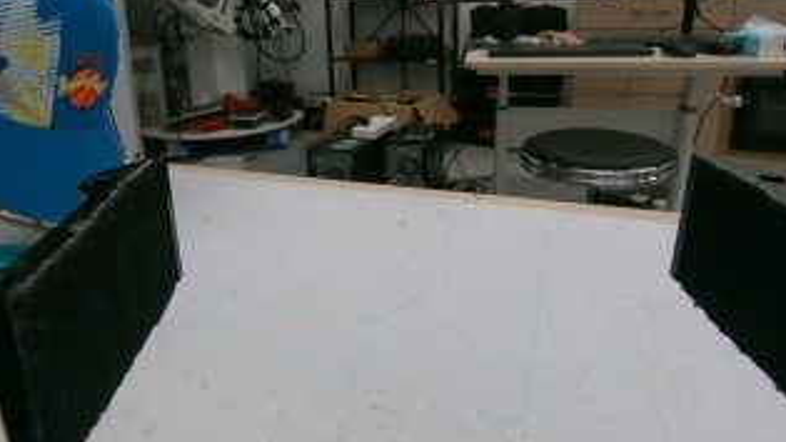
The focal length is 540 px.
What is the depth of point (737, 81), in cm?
213.9
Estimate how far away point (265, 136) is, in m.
3.051
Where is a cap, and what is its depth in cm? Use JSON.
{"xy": [1, 51], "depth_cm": 34.8}
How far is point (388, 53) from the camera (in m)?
3.186
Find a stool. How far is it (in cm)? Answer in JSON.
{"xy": [600, 156], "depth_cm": 111.1}
